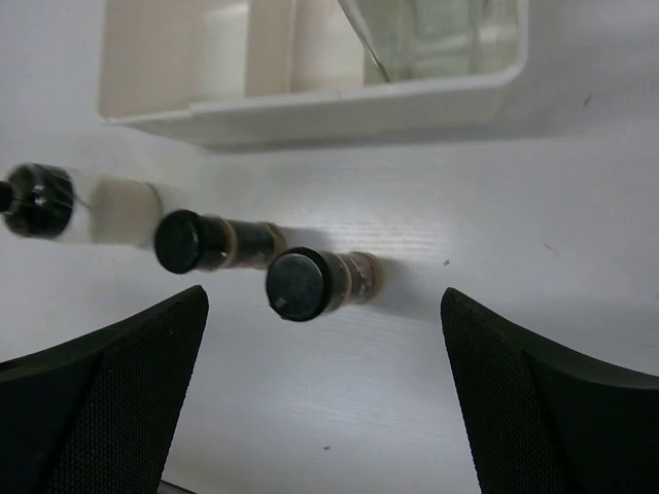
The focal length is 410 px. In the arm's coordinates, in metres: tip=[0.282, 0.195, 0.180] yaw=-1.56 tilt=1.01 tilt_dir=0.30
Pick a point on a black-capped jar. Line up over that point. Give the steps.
Black-capped jar: pixel (310, 283)
Spot straight below the gripper: (424, 286)
Offset right in the image: about -0.036 m
Offset up in the image: about 0.003 m
Image right, in the arm's axes = (cos(yaw), sin(yaw)) = (cos(-1.56), sin(-1.56)) = (0.011, -1.000)
Image up, in the arm's axes = (-sin(yaw), cos(yaw)) = (1.000, 0.011)
Move = offset right * image right + offset up * image up = -0.036 * (0.011, -1.000) + 0.003 * (1.000, 0.011) = (0.003, 0.036) m
Goal = tip + move = (0.282, 0.195) + (0.003, 0.036) = (0.285, 0.231) m
Distance to move = sqrt(0.003^2 + 0.036^2) = 0.036 m
Lined up to begin with (within 0.02 m)? 0.036 >= 0.02, so no
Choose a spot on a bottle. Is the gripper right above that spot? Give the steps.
Bottle: pixel (54, 203)
Spot straight below the gripper: (424, 286)
Offset right in the image: about -0.252 m
Offset up in the image: about 0.062 m
Image right, in the arm's axes = (cos(yaw), sin(yaw)) = (cos(-1.56), sin(-1.56)) = (0.011, -1.000)
Image up, in the arm's axes = (-sin(yaw), cos(yaw)) = (1.000, 0.011)
Move = offset right * image right + offset up * image up = -0.252 * (0.011, -1.000) + 0.062 * (1.000, 0.011) = (0.059, 0.253) m
Goal = tip + move = (0.282, 0.195) + (0.059, 0.253) = (0.341, 0.448) m
Distance to move = sqrt(0.059^2 + 0.253^2) = 0.260 m
Lined up (within 0.02 m)? 0.260 >= 0.02, so no
